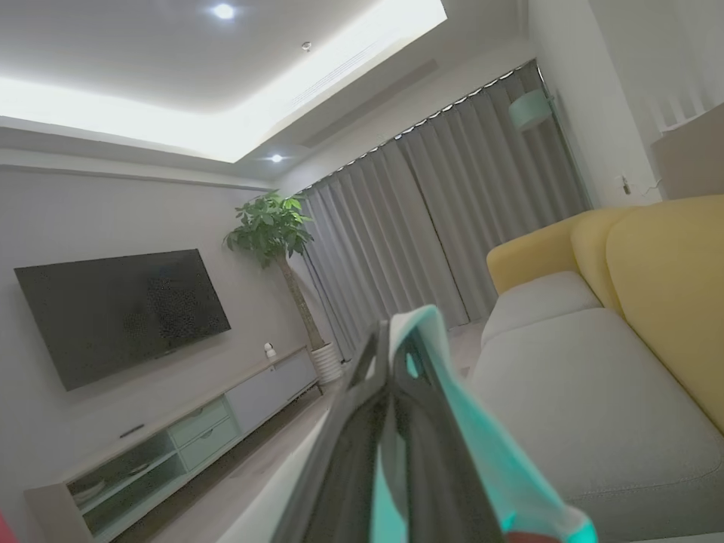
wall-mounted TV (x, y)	124,311
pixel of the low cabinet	207,439
